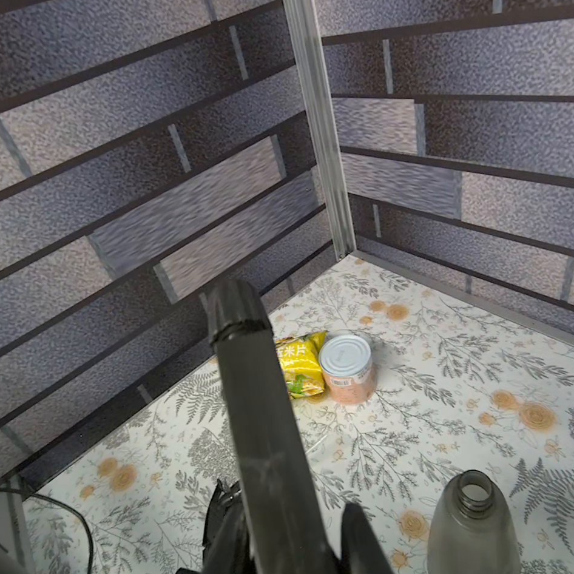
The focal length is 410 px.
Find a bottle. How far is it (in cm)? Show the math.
Position in the image: (474, 555)
Opposite edges: (428, 545), (517, 545)
Apparent span = 517 − 428 = 89 px
Real span ≈ 7.1 cm
Depth = focal length × real span ÷ apparent span = 410 × 7.1 ÷ 89 = 32.7 cm
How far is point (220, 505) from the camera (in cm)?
50.1
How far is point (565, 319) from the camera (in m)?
0.612
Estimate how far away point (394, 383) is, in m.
0.597
